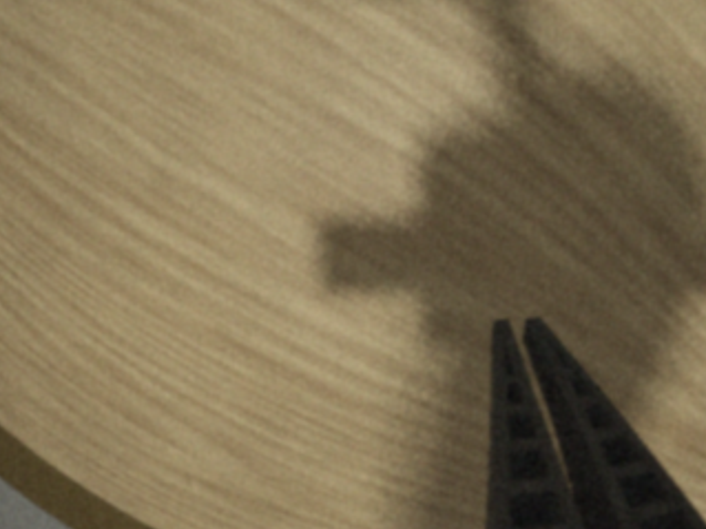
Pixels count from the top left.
Operator: Give me the depth of the spot at [689, 299]. In cm, please. Format: JSON
Robot: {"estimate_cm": 11}
Operator: Is the spot at [131, 437] less than 30 cm away from where the picture was taken? Format: JSON
Robot: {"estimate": true}
Operator: What is the distance between the camera and the spot at [594, 173] (cm)? Format: JSON
Robot: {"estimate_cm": 10}
Operator: Find the distance between the spot at [696, 69] and the camera. In cm, please. Format: JSON
Robot: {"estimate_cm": 8}
